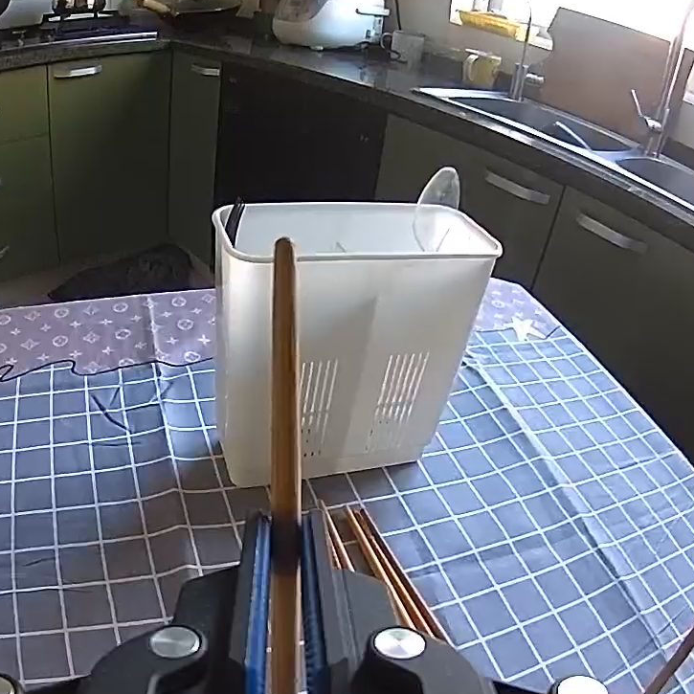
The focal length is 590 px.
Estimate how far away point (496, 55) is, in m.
1.349
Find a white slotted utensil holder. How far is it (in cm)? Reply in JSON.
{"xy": [353, 352], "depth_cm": 30.2}
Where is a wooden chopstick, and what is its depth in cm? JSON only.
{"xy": [283, 381], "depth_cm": 12.8}
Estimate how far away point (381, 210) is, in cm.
32.0
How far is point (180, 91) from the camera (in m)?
1.617
